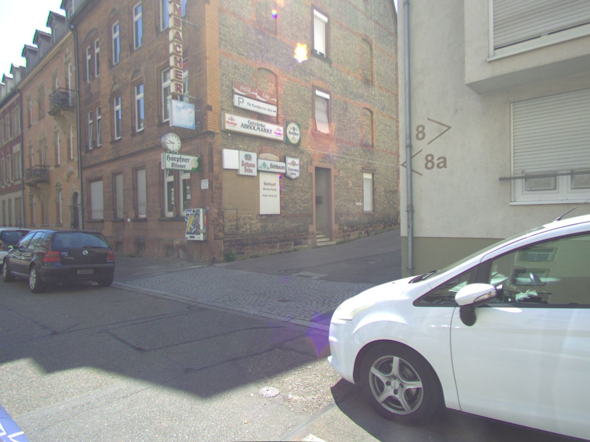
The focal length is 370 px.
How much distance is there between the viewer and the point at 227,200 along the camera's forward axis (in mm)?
12418

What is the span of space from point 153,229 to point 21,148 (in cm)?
2036

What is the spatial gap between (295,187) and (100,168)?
991 centimetres

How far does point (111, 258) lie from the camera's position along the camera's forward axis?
8.80 metres

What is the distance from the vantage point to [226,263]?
12194 millimetres

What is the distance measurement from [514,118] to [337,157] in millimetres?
11187

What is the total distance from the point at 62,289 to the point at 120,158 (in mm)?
8816

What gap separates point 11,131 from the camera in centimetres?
2923

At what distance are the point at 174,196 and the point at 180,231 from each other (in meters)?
3.11

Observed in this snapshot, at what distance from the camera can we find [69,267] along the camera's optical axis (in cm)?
793

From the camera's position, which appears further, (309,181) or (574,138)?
(309,181)

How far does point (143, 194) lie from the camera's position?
1519 cm

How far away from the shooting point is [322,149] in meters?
16.5

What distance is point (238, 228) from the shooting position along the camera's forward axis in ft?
42.1

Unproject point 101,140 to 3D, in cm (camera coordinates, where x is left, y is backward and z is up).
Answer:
(938, -1742, 377)

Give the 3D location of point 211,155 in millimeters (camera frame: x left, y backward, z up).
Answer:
(2741, -11931, 2090)

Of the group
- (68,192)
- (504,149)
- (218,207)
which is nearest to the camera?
(504,149)

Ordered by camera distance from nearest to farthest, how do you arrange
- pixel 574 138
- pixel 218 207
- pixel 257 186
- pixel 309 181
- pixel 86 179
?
pixel 574 138, pixel 218 207, pixel 257 186, pixel 309 181, pixel 86 179

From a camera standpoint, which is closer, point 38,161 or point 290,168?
point 290,168

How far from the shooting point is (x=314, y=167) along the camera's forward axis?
1607 cm

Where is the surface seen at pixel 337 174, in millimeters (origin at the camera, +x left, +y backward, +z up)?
(-1997, -17425, 2143)

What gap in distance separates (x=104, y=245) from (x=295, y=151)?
862 centimetres

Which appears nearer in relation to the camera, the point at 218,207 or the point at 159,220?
the point at 218,207
